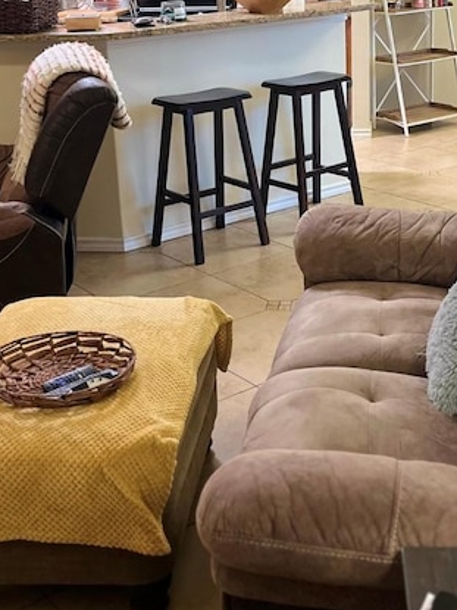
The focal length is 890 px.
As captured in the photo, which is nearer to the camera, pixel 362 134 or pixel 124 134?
pixel 124 134

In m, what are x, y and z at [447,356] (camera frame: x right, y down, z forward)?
(0.46, 0.11, 1.88)

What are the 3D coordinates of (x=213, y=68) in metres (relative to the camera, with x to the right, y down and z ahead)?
(-0.08, -1.17, 4.34)

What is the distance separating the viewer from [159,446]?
1867mm

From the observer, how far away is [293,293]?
367cm

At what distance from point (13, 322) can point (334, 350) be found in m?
0.88

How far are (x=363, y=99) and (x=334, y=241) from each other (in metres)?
3.93

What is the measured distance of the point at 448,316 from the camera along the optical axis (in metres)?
1.94

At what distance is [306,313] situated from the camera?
2.33 m

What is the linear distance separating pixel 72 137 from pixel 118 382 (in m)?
1.37

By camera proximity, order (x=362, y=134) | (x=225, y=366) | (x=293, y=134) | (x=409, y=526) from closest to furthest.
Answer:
(x=409, y=526), (x=225, y=366), (x=293, y=134), (x=362, y=134)

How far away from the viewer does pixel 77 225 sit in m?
4.30

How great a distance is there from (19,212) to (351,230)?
4.23 feet

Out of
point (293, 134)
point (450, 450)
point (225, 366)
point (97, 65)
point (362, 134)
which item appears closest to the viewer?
point (450, 450)

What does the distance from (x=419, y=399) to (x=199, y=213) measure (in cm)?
223

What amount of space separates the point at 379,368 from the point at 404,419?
253 mm

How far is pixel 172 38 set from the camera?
4.14 metres

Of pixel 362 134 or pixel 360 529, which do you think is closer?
pixel 360 529

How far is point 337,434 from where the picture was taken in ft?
5.66

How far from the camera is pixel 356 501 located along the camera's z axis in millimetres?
1391

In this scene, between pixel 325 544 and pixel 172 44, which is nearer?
pixel 325 544

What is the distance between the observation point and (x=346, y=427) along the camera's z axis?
1753 millimetres

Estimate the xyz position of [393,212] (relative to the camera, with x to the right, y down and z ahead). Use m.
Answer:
(0.47, -0.27, 2.53)
